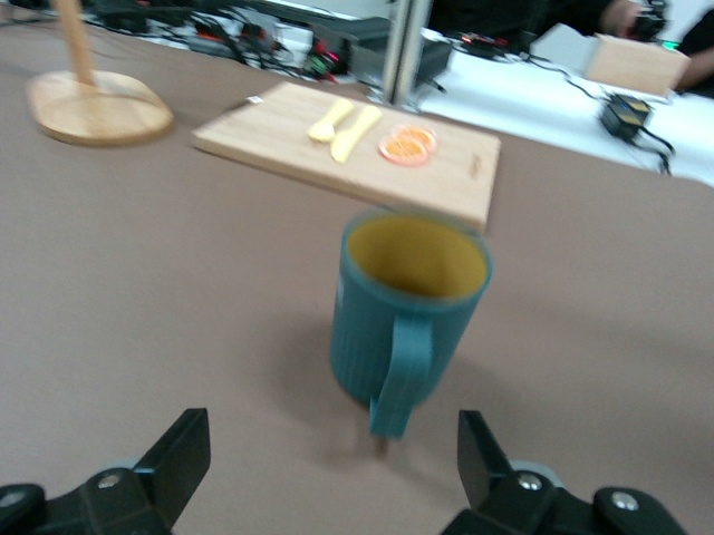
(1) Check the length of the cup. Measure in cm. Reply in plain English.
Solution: Probably 11.7 cm.
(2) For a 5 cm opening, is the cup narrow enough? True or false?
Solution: False.
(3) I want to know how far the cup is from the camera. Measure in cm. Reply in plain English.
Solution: I'd estimate 26.2 cm.
